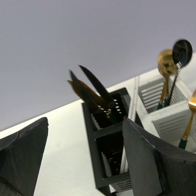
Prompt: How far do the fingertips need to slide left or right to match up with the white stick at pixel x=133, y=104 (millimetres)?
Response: right 87 millimetres

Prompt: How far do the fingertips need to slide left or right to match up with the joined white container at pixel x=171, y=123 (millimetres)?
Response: right 155 millimetres

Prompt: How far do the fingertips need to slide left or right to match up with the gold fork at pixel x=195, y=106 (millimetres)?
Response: right 183 millimetres

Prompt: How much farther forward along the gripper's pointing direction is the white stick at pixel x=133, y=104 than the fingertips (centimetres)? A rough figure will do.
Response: ~13 centimetres

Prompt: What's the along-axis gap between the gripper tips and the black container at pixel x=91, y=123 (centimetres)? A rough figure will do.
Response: ~11 centimetres

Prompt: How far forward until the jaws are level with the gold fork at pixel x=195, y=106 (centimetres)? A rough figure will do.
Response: ~10 centimetres

